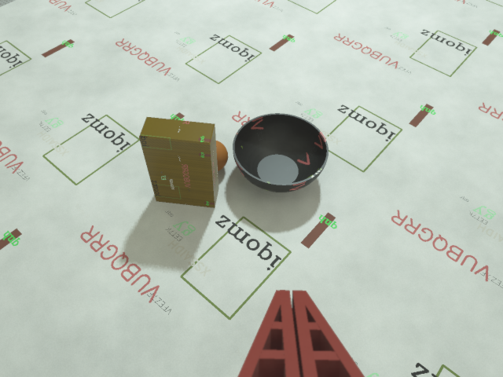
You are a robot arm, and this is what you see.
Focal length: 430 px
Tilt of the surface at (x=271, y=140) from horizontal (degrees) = 44
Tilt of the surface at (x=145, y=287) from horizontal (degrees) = 0
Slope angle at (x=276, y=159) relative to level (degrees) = 0
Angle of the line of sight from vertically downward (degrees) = 36
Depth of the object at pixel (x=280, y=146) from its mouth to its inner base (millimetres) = 32
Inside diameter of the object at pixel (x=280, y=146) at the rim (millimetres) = 79
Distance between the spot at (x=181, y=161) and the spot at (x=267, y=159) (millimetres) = 103
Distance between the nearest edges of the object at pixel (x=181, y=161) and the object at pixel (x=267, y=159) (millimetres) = 16
